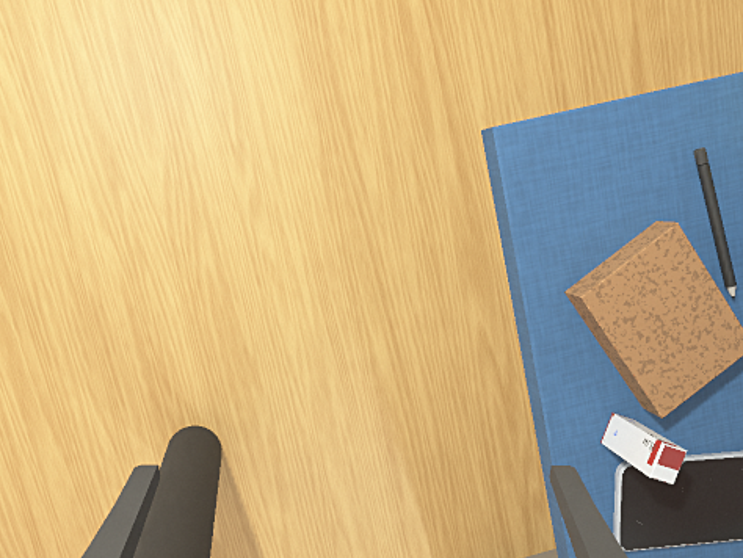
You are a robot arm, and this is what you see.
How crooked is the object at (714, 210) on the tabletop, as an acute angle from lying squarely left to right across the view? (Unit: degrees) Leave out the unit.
71

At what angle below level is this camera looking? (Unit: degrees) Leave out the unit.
78

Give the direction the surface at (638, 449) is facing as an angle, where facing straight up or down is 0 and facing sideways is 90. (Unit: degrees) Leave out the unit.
90

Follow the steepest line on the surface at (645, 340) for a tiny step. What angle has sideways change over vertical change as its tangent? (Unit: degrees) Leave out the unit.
90

